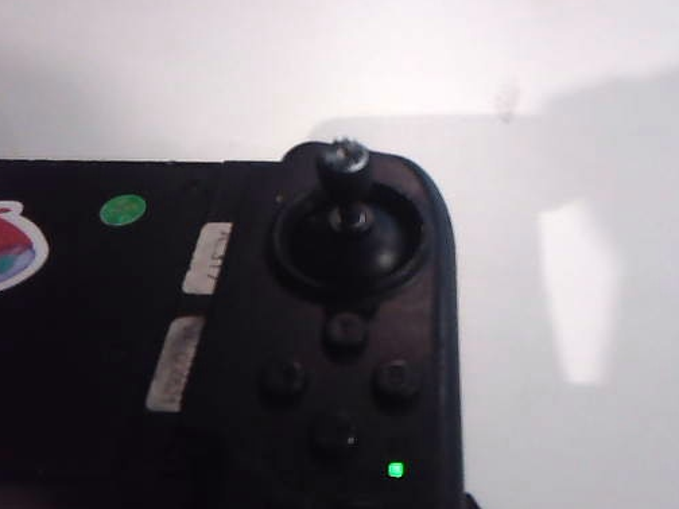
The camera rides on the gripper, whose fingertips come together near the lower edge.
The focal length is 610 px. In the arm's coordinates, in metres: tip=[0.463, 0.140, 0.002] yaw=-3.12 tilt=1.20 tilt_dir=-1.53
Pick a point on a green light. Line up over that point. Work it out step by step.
Green light: at (394, 469)
Where the gripper would land: (330, 501)
Offset right in the image ≈ 0.011 m
Offset up in the image ≈ -0.001 m
Image right, in the arm's axes = (cos(yaw), sin(yaw)) = (cos(-3.12), sin(-3.12)) = (-1.000, -0.022)
Image up, in the arm's axes = (-sin(yaw), cos(yaw)) = (0.022, -1.000)
Move = offset right × image right + offset up × image up = 0.011 × (-1.000, -0.022) + (-0.001) × (0.022, -1.000) = (-0.011, 0.001) m
New position = tip + move = (0.463, 0.140) + (-0.011, 0.001) = (0.452, 0.141) m
Length of the move = √((-0.011)² + 0.001²) = 0.011 m
Lined up already (within 0.02 m)? 0.011 < 0.02, so yes
